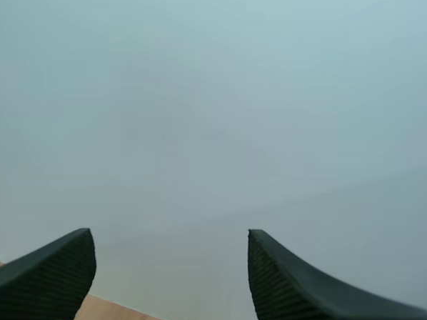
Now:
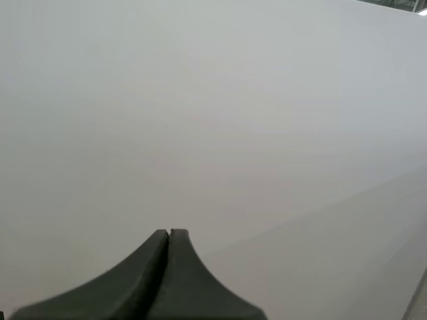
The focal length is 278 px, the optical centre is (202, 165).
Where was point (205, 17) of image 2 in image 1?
out of view
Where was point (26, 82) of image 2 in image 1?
out of view
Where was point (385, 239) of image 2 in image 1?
out of view
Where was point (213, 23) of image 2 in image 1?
out of view
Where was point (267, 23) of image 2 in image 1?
out of view
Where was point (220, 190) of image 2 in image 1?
[310, 120]
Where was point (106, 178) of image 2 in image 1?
[152, 92]
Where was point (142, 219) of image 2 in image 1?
[196, 152]
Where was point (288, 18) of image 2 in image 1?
out of view
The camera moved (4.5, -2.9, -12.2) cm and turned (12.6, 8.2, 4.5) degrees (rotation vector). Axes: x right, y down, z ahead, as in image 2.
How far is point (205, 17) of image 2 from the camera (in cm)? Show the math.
Match in image 1: out of view, so can't triangulate
Depth ≈ 38.5 cm
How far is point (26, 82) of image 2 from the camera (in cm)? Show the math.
Match in image 1: out of view, so can't triangulate
Depth ≈ 42.0 cm
